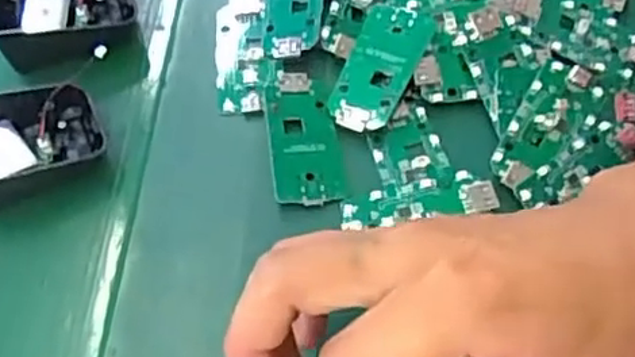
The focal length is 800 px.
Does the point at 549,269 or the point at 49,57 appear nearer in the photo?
the point at 549,269

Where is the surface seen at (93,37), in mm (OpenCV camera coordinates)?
(-104, -65, 368)

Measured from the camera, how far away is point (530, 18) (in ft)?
1.216

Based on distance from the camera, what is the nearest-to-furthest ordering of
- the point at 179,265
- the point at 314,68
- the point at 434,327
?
the point at 434,327, the point at 179,265, the point at 314,68

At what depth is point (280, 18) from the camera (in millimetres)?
376

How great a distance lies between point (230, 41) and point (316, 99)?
2.12 inches

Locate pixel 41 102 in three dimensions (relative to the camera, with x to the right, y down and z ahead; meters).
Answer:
(-0.124, -0.034, 0.356)

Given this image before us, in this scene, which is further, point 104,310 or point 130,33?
point 130,33

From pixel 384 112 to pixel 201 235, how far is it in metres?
0.097

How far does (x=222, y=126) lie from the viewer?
36.2 cm

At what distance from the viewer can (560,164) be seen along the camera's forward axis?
0.342 m

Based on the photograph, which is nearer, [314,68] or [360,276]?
[360,276]

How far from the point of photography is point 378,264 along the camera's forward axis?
23.5 centimetres

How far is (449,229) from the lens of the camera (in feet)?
0.785

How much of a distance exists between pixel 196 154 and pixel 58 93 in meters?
0.068

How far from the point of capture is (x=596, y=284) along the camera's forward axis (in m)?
0.230

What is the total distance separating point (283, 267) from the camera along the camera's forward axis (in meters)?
0.237

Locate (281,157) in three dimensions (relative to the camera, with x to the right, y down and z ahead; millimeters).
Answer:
(-16, -9, 345)

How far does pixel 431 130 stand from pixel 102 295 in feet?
0.525

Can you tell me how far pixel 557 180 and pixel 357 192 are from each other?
0.085 m

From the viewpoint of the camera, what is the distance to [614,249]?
9.56 inches

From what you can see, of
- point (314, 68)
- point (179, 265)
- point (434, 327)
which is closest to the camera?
point (434, 327)

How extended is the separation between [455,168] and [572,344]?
0.135 meters
